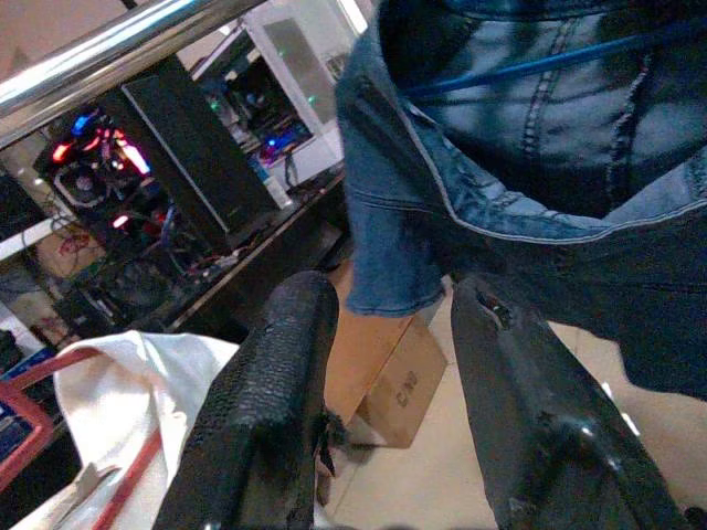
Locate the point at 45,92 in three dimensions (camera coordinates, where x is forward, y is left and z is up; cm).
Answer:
(17.9, 12.4, 7.1)

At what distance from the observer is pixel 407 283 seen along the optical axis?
0.41 metres

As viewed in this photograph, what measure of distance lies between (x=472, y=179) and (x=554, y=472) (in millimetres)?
219

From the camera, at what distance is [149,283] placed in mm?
956

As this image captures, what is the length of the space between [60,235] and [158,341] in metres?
0.98

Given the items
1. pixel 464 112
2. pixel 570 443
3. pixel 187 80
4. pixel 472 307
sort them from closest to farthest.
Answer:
pixel 570 443
pixel 472 307
pixel 464 112
pixel 187 80

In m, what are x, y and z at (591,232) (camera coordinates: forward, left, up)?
(0.227, -0.118, 0.019)

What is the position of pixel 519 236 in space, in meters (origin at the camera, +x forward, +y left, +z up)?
(0.242, -0.087, 0.017)

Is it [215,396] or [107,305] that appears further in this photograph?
[107,305]

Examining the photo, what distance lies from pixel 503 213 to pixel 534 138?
0.05 metres

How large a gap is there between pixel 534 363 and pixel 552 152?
230 mm

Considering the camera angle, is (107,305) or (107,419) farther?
(107,305)

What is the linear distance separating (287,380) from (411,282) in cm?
35.6

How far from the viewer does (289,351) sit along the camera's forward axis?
2.70 inches

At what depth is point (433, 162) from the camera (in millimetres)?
258

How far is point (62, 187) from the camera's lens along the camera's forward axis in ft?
3.40

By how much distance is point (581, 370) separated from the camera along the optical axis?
0.217 feet

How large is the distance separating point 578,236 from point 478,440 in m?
0.18

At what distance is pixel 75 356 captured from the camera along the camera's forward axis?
267mm

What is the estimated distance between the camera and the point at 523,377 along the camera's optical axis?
0.215 ft

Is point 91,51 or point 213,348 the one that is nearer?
point 91,51

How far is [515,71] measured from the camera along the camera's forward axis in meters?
0.26

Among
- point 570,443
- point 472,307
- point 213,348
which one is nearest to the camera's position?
point 570,443
